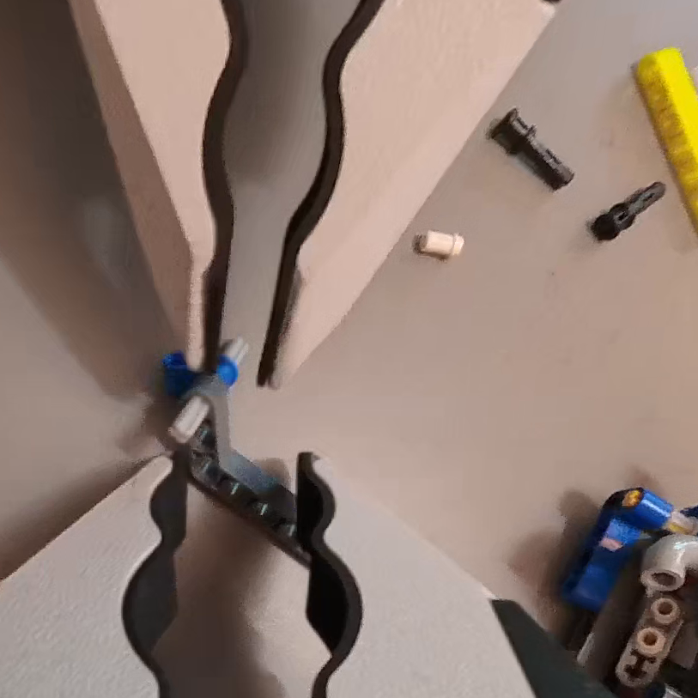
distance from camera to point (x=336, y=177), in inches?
4.3 in

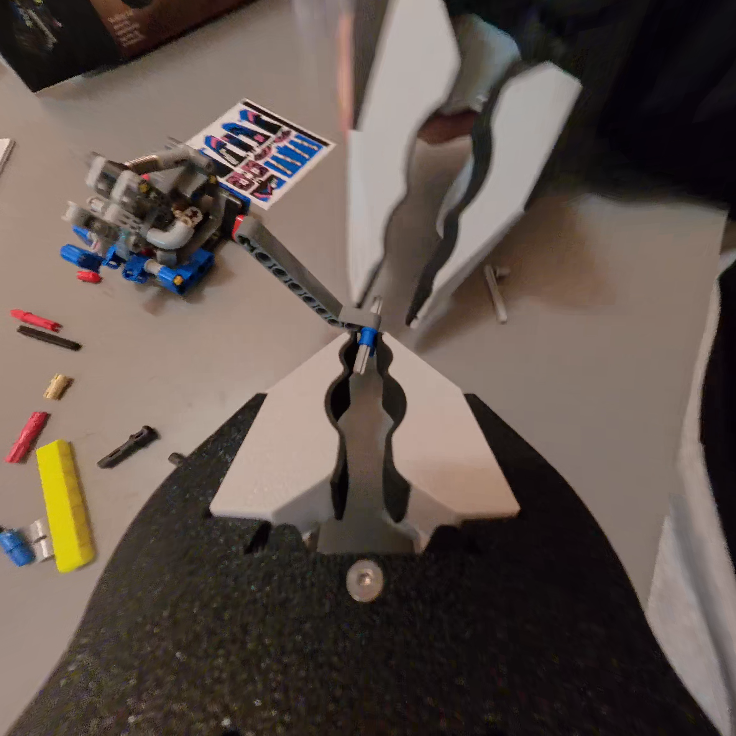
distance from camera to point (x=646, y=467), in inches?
6.2 in

